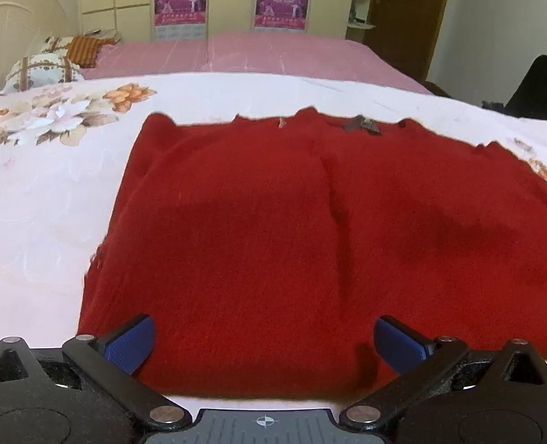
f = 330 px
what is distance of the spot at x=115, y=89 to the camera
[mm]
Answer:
388
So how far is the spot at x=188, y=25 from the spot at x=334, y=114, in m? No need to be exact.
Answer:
2.29
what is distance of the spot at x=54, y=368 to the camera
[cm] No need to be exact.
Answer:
8
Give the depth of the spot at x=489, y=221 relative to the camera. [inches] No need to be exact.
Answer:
9
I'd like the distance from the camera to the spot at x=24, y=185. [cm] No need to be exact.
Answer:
23
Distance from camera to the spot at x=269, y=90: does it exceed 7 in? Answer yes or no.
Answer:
Yes
